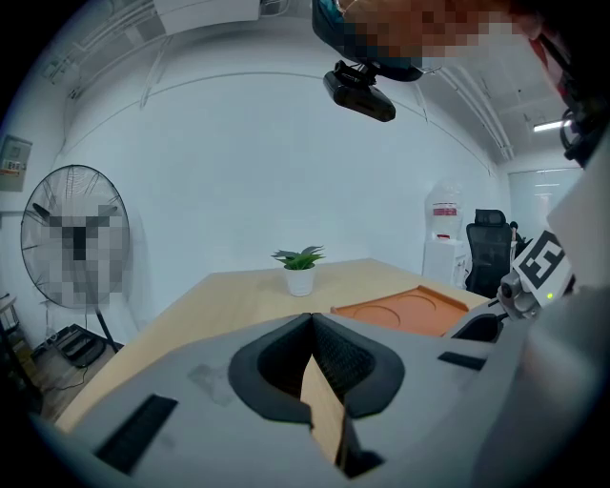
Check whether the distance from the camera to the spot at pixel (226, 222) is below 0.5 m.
No.
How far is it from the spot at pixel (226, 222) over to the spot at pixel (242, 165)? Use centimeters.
approx 31.2 cm
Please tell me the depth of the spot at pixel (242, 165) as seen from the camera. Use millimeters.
About 662 mm from the camera.
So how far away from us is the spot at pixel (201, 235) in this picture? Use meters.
I'd say 0.654 m.
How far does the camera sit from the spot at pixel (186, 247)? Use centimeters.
Roughly 63.9 cm from the viewpoint.
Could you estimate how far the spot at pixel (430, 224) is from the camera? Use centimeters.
96.0 cm from the camera.
